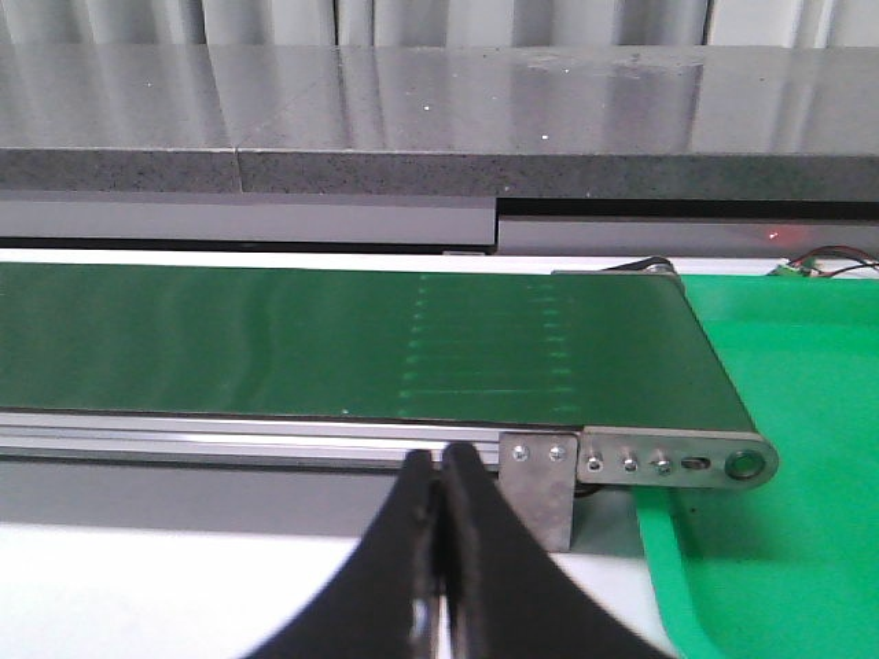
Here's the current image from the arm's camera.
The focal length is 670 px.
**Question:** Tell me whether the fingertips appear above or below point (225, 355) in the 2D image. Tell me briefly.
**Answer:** In the 2D image, the fingertips are below point (225, 355).

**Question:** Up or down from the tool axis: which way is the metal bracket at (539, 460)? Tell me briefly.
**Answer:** Move down.

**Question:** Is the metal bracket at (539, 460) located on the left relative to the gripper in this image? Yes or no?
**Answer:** no

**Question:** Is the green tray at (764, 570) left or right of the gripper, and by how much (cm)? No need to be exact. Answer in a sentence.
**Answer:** Measured left/right from the fingertips, the green tray at (764, 570) sits 14 cm to the right.

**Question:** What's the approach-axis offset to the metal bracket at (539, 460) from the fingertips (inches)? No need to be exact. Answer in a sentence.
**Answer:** The approach-axis offset between the TCP and the metal bracket at (539, 460) is 6 in.

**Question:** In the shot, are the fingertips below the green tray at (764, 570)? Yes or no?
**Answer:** No.

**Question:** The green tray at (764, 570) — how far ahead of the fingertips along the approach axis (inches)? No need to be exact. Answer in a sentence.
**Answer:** Depth-wise, along the approach, the green tray at (764, 570) lies in front of the fingers by 6 in.

